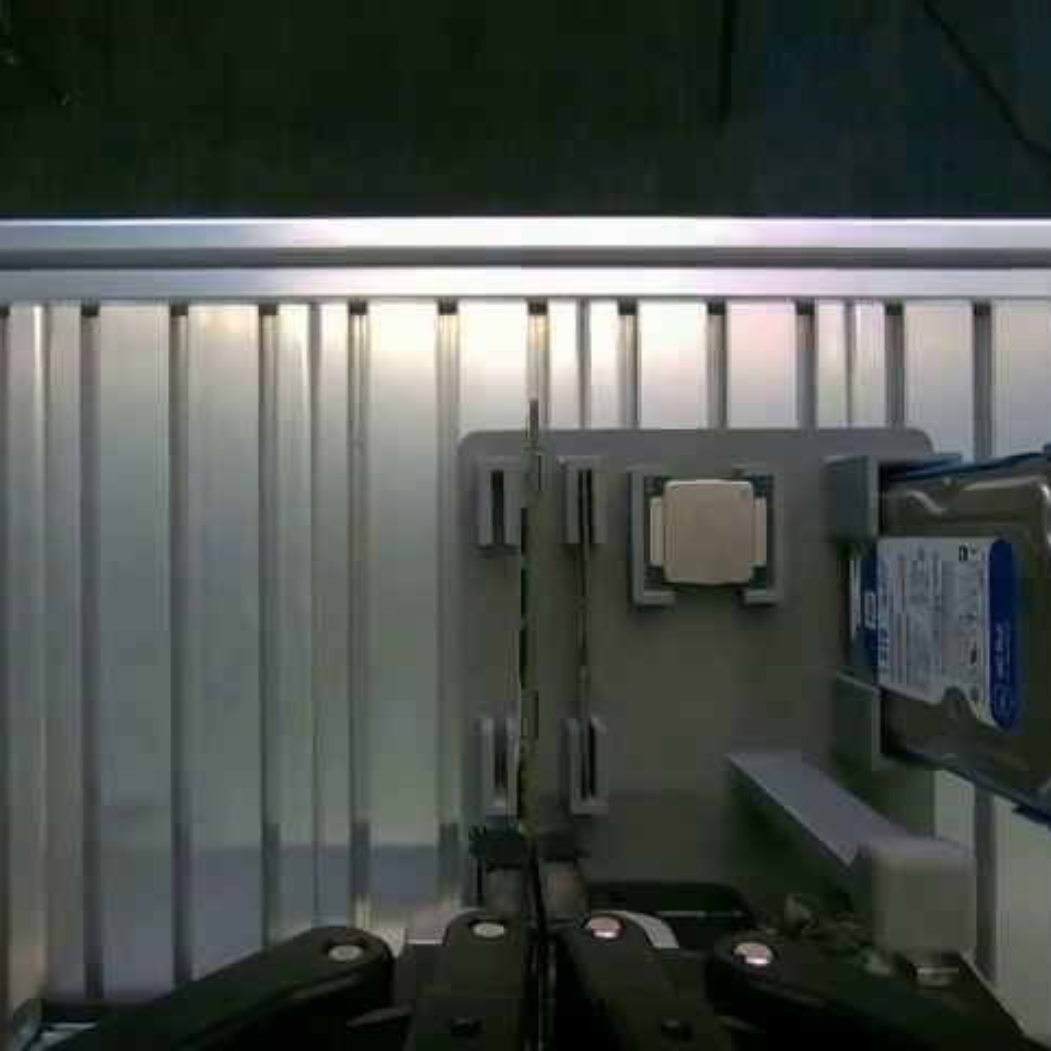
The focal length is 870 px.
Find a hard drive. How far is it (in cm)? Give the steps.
Location: (1003, 647)
Edges: (1007, 463), (1013, 800)
Size in pixels = √((1013 - 1007)² + (800 - 463)²) = 337 px
Actual size ≈ 10.2 cm
Distance from the camera = focal length · actual size / size in pixels = 870 · 10.2 / 337 = 26.3 cm
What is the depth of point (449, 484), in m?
0.38
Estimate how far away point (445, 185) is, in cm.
124.4
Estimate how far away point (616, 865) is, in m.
0.37
